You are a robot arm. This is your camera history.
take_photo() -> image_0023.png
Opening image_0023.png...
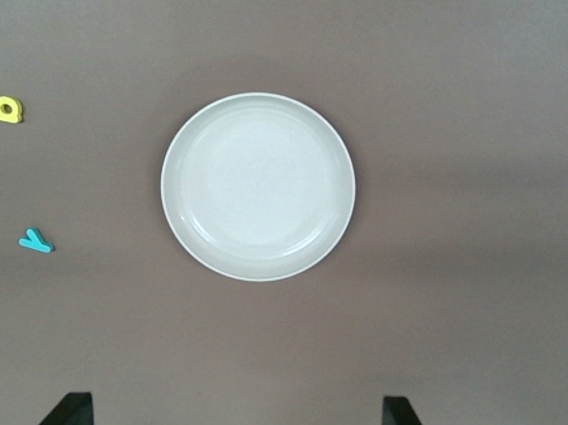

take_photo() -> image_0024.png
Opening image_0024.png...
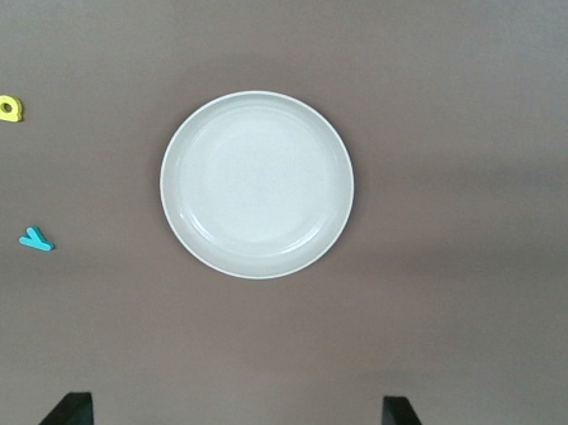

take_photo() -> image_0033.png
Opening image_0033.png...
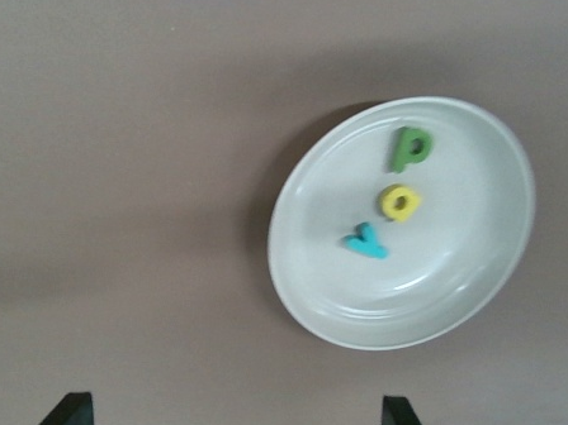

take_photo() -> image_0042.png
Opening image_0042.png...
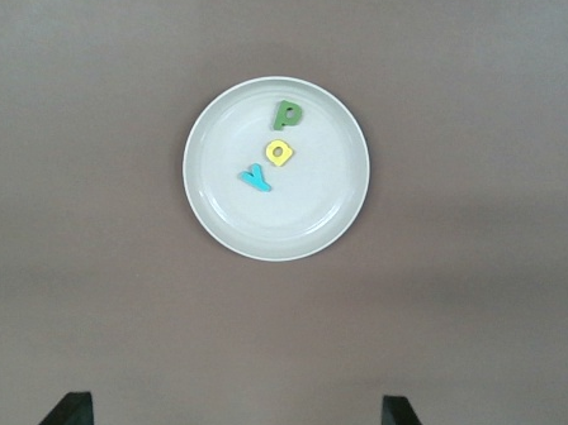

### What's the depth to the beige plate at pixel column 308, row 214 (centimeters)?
55.5 centimetres

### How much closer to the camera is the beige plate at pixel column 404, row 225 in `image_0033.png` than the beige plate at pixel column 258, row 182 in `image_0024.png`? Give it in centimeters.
14.9 centimetres

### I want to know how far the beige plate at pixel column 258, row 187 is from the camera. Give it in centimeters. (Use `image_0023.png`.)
52.1 centimetres

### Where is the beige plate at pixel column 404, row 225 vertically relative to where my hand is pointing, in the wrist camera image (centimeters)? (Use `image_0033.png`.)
3.7 centimetres up

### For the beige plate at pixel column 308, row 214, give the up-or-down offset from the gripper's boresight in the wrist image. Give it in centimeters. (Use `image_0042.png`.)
3.0 centimetres up

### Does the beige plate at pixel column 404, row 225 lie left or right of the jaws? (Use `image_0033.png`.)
right

